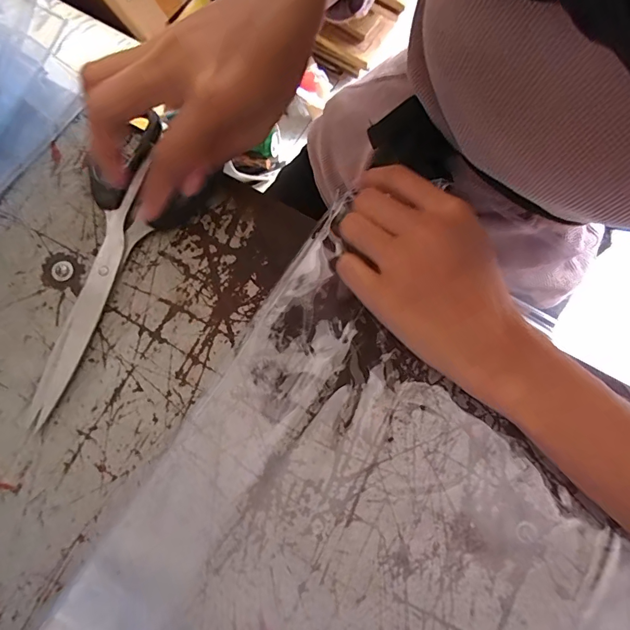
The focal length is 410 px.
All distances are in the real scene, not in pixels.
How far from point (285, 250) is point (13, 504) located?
0.668 ft

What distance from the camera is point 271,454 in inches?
8.92

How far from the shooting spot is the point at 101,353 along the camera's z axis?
23.5 cm

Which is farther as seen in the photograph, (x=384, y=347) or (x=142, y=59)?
(x=384, y=347)

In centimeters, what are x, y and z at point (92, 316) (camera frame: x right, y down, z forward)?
(-12.6, 0.1, 23.4)

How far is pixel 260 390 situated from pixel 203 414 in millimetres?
34

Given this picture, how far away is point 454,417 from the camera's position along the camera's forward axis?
233 mm

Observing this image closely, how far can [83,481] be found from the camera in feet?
0.729

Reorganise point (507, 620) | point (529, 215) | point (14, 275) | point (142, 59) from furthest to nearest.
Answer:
point (529, 215)
point (14, 275)
point (507, 620)
point (142, 59)

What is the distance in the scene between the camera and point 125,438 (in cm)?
22.7

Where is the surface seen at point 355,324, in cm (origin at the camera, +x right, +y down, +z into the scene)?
(2.4, 0.5, 24.1)

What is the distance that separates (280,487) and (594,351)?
137.0 centimetres

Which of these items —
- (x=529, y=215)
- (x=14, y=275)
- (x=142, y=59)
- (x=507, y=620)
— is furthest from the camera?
(x=529, y=215)

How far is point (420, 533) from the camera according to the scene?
0.723 feet

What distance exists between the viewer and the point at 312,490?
0.224 m

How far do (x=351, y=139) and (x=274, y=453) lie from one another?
0.305 m

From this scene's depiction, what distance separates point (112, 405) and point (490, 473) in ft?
0.700

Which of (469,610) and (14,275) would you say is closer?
(469,610)

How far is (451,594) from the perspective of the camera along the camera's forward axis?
215 millimetres

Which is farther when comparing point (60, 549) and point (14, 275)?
point (14, 275)

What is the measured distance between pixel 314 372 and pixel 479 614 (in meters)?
0.152

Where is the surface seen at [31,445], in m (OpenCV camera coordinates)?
(-0.155, 0.072, 0.225)

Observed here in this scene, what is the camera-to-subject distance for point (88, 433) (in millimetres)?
227
